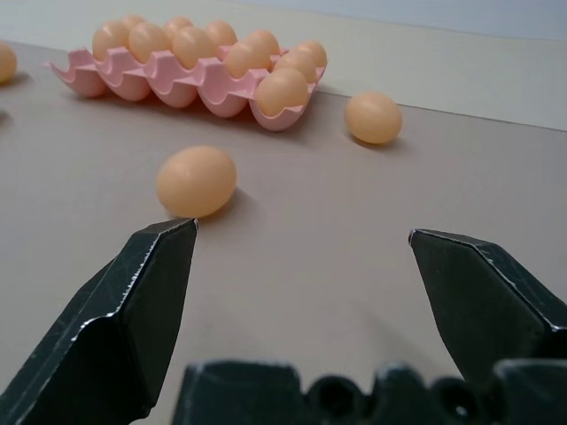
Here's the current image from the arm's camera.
From the spot at [154, 271], how far is the spot at [321, 327] (metres)?
Answer:
0.101 m
Answer this for the image: the spot at [443, 261] closer to the camera than the spot at [366, 351]?
Answer:
yes
Answer this for the image: the spot at [154, 271] closer to the camera than the spot at [197, 177]?
Answer:
yes
For this photo, is the spot at [321, 327] or the spot at [445, 294] closer to the camera?
Answer:
the spot at [445, 294]
How far is the spot at [262, 198] from where the picture was taken (metres)?
Answer:
0.223 m
